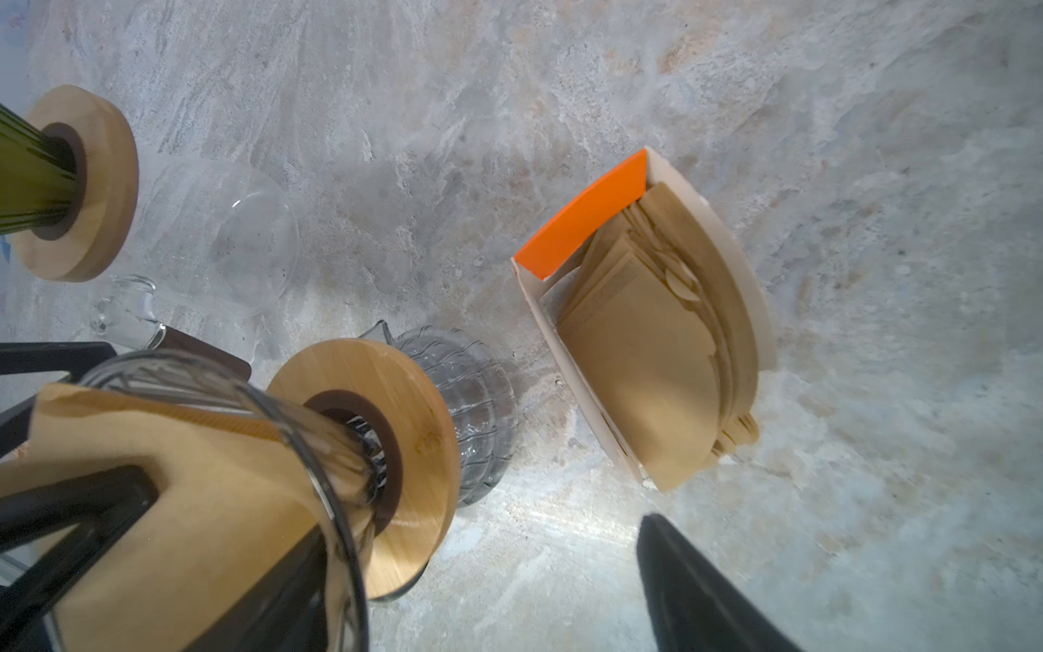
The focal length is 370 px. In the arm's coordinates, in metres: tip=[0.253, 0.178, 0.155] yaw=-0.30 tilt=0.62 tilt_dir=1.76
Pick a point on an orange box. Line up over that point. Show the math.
Orange box: pixel (548, 256)
Where the gripper would land: (564, 427)
Error right in the picture ≈ 0.012 m, after correcting for the viewing angle (in raw pixels, the point is left of the landing spot)
Error up in the picture ≈ 0.074 m
Picture right, in the arm's axes = (cos(yaw), sin(yaw)) = (cos(-0.30), sin(-0.30)) = (0.955, -0.296)
Picture up, in the arm's axes = (-sin(yaw), cos(yaw)) = (0.296, 0.955)
Move = error right × picture right + error up × picture up = 0.012 × (0.955, -0.296) + 0.074 × (0.296, 0.955) = (0.033, 0.067) m
Target = tip + move = (0.253, 0.178) + (0.033, 0.067) = (0.286, 0.245) m
Length of the move = √(0.033² + 0.067²) = 0.075 m
Lined up already (within 0.02 m)? 0.075 ≥ 0.02, so no
